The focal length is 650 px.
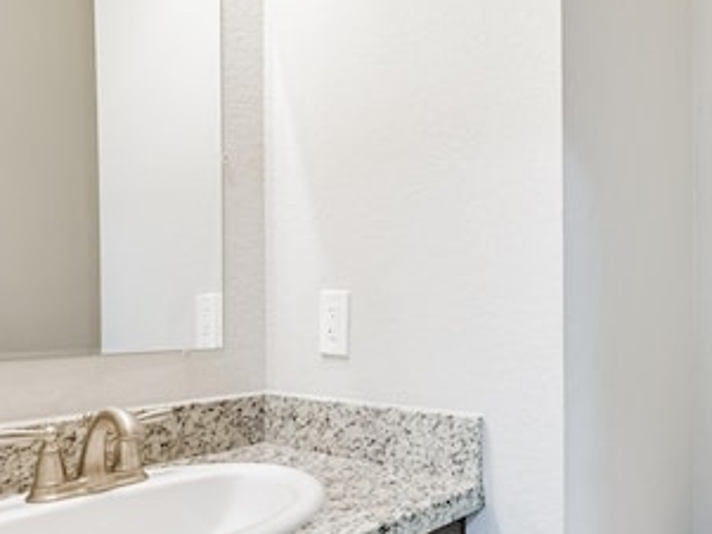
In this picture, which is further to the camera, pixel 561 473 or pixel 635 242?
pixel 635 242

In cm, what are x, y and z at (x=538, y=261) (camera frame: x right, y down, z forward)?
(27, -1, 93)

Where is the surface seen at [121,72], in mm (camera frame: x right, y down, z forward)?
(-386, -332, 1254)

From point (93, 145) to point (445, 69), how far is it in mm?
604

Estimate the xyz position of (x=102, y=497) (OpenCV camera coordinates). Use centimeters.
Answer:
(-35, 33, 99)

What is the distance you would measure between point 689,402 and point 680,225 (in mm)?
400

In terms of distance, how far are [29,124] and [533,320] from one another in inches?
33.1

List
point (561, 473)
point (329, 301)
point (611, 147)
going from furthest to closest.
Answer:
point (329, 301), point (611, 147), point (561, 473)

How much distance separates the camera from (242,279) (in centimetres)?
135

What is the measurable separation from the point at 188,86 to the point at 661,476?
1.19 m

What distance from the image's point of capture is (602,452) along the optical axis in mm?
980

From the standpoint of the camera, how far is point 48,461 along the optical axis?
1002 millimetres

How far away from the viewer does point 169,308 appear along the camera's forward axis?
4.15ft

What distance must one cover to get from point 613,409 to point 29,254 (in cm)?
97

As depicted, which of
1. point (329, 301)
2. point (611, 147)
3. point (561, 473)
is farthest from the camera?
point (329, 301)

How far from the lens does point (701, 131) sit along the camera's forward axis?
136 centimetres

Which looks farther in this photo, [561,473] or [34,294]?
[34,294]

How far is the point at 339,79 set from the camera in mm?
1251

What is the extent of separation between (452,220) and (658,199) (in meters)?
0.48

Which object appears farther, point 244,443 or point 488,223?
point 244,443

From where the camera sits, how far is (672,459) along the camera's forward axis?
124 centimetres

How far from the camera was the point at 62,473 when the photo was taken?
1.01 m

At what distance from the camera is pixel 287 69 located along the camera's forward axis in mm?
1366
